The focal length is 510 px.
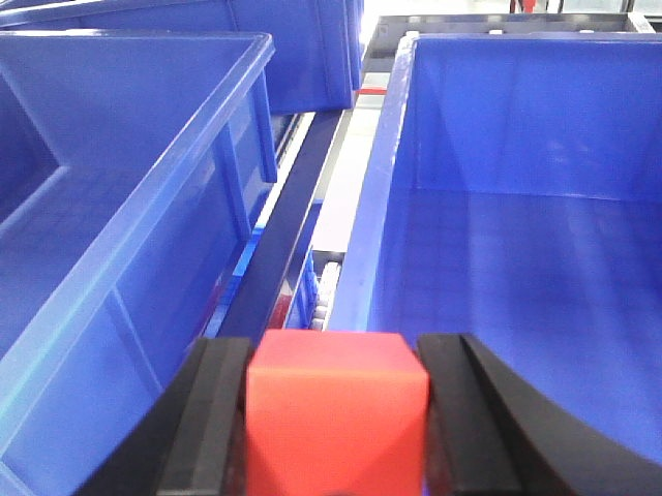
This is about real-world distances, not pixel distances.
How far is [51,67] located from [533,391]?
64.6 cm

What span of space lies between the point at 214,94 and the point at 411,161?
20.2 cm

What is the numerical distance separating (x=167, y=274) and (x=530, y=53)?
38.0cm

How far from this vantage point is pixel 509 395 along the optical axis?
0.082 meters

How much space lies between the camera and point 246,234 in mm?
507

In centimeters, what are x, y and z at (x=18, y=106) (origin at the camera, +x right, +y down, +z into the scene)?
(-37.4, -15.0, 61.9)

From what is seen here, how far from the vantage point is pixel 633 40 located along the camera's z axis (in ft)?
1.505

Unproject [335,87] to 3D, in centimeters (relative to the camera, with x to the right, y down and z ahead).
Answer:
(0.8, -19.1, 67.9)

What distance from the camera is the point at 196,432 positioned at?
7.9 centimetres

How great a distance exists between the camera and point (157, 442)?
7.7 cm

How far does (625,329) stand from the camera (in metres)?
0.425

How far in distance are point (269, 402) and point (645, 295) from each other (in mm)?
463

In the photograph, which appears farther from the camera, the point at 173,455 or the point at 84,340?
the point at 84,340

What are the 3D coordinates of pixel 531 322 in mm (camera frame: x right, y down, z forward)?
(170, 78, 435)

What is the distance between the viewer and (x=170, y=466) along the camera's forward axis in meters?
0.071

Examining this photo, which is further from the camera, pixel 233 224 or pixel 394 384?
pixel 233 224

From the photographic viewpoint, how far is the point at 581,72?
18.99 inches

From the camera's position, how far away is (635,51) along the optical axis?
46.2cm

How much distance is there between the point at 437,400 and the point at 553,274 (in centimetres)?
43.3

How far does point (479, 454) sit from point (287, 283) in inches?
15.91

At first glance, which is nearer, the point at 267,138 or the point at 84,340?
the point at 84,340

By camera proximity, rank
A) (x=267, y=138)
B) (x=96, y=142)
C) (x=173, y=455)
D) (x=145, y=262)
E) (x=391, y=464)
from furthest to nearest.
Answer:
(x=96, y=142) → (x=267, y=138) → (x=145, y=262) → (x=391, y=464) → (x=173, y=455)

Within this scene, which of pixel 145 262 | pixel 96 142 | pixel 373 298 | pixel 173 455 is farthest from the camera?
pixel 96 142
